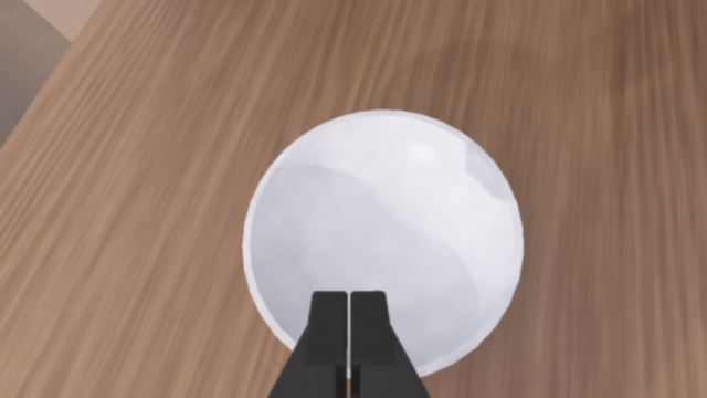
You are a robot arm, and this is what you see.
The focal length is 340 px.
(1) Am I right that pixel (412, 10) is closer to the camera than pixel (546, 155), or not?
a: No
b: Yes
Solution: a
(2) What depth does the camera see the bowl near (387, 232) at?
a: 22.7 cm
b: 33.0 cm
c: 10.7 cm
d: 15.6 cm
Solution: d
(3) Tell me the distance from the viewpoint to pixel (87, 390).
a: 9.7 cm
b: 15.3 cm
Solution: b
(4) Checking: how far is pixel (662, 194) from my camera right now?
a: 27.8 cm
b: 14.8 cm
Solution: b
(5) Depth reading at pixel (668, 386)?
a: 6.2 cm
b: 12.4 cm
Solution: b
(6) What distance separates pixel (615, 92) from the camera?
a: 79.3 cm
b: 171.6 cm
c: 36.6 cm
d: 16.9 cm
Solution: d
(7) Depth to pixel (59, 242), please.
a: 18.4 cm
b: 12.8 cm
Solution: a
